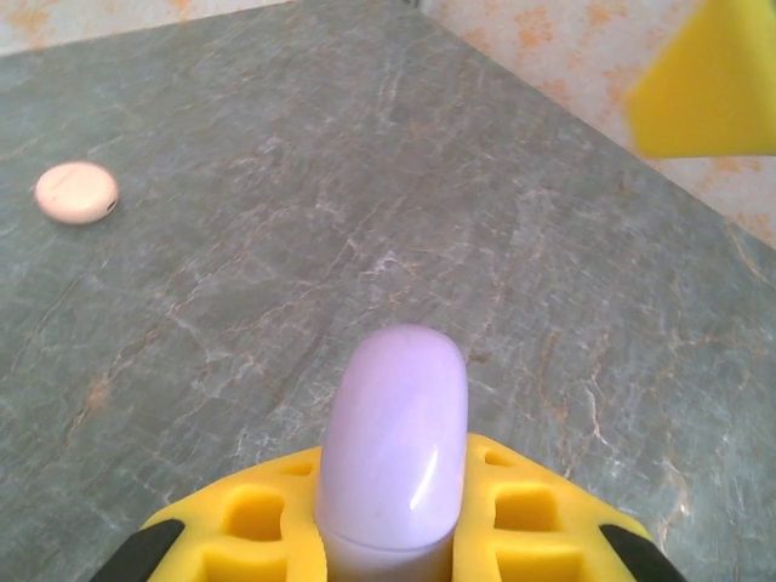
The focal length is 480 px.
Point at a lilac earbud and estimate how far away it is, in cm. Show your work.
Position in the image: (394, 441)
Endpoints: (323, 447), (464, 464)
Span in the image = √((464 - 323)² + (464 - 447)²) = 142 px
True span ≈ 1.9 cm
Distance from the camera = focal length · true span / span in the image = 480 · 1.9 / 142 = 6.4 cm
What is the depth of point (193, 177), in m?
0.38
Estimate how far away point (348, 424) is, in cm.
6.3
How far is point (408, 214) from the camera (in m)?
0.40
